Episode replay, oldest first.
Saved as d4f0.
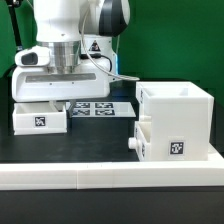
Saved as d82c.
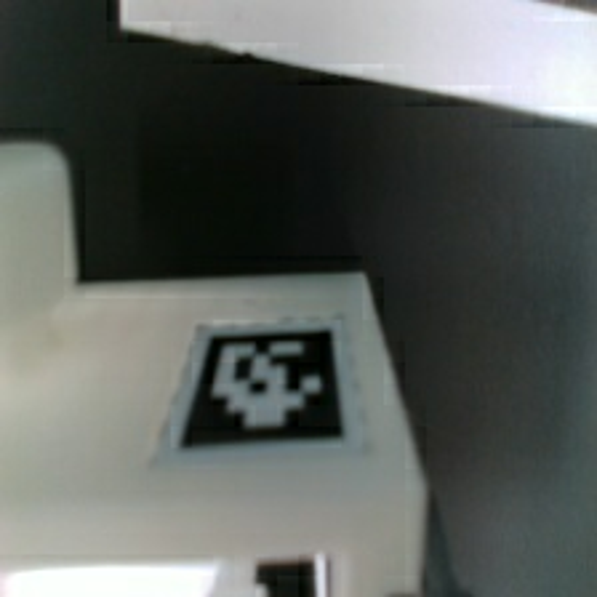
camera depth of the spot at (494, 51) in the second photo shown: 79 mm
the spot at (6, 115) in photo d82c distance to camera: 80 mm
